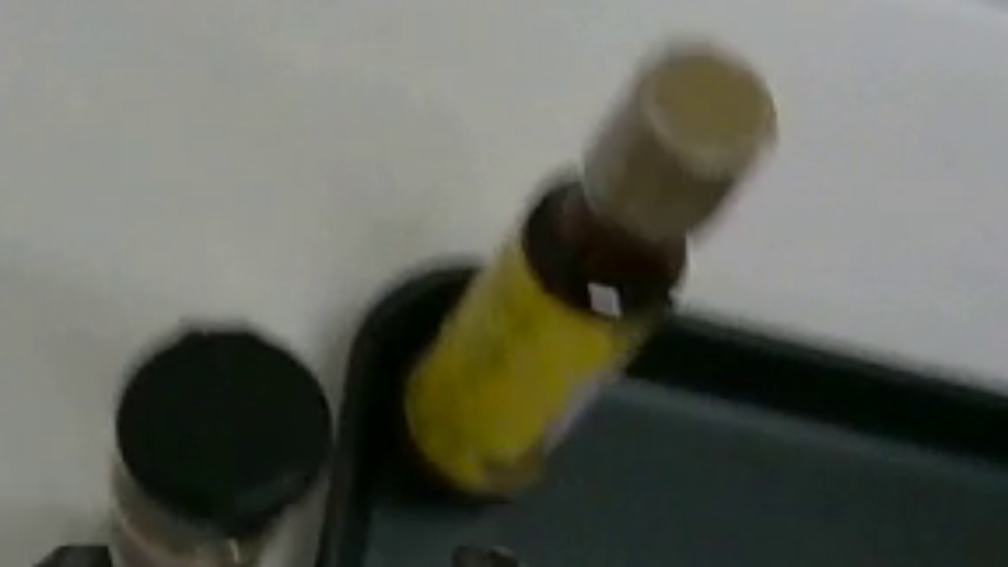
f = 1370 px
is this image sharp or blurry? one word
Blurry

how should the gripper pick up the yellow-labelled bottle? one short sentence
Grip it gently around the labelled body and lift it straight up, clear of the tray's rim.

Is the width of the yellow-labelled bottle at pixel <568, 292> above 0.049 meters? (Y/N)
N.

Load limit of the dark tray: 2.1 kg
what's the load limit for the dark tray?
2.1 kg

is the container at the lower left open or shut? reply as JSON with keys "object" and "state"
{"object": "container at lower left", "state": "shut"}

